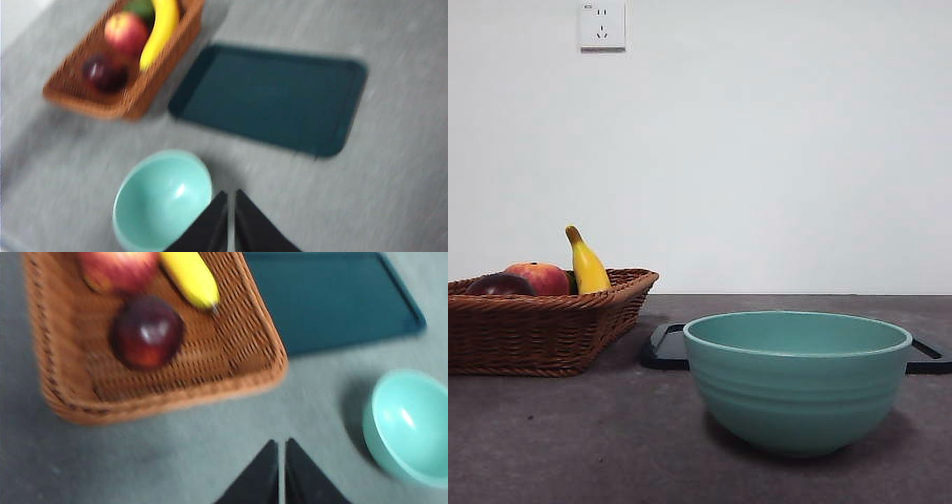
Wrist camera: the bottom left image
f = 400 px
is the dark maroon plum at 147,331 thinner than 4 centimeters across Nope
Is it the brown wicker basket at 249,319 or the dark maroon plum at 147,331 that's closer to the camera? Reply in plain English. The nearer to the camera, of the brown wicker basket at 249,319 and the dark maroon plum at 147,331, is the dark maroon plum.
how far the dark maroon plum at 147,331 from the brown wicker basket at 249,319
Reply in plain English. distance from the dark maroon plum at 147,331 to the brown wicker basket at 249,319 is roughly 10.5 centimeters
